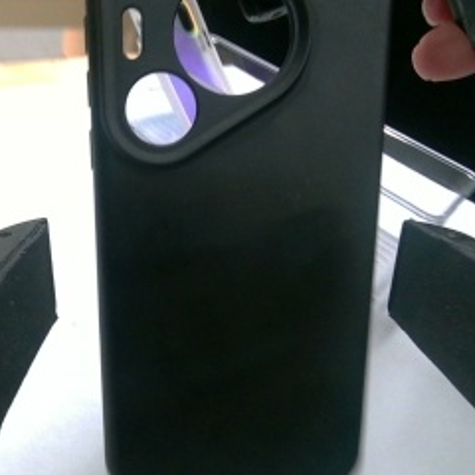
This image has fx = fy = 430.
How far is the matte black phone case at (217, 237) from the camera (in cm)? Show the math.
Actual size ≈ 7.3 cm
Edge pixels: (97, 237), (373, 237)
Size in pixels = 373 − 97 = 276 px
Depth = focal length × actual size ÷ size in pixels = 430 × 7.3 ÷ 276 = 11.4 cm
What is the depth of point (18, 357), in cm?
8.2
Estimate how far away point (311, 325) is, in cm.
11.7
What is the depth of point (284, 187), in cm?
11.1
